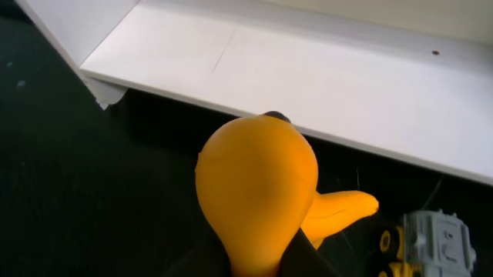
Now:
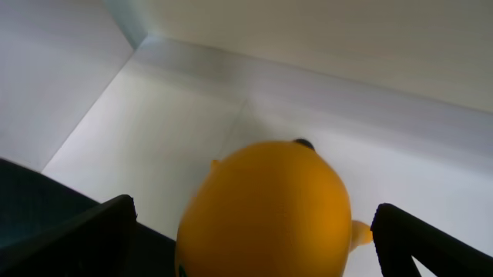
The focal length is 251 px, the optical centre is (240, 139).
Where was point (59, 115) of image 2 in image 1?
[96, 26]
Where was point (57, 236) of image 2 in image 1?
on the gripper
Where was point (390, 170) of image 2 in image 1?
[339, 58]
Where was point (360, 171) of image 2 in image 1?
[320, 59]
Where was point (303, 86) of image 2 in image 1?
[280, 15]
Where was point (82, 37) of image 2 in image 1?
out of view
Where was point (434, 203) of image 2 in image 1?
[365, 72]
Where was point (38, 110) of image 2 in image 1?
[84, 16]
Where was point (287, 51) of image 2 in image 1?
out of view
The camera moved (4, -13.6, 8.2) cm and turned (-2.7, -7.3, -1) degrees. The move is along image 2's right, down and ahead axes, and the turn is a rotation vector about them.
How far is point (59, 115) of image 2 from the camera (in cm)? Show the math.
In image 1: (96, 26)
Lens distortion: small
With the camera's turn undone = (96, 26) rotated by (2.7, 7.3, 1) degrees = (135, 17)
Shift in y = 17 - 115 = -98 px
Pixels from centre = 17 - 139 = -122 px
Depth = (focal length · move down - pixels from centre · move ahead) / shift = (251 · (-13.6) - (-122) · 8.2) / (-98) = (-3413.6 - (-1000.4)) / (-98) = -2413.2 / (-98) = 24.6 cm
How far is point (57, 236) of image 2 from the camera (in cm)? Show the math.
In image 1: it moves with the camera, so can't triangulate
Estimated depth ≈ 6.7 cm
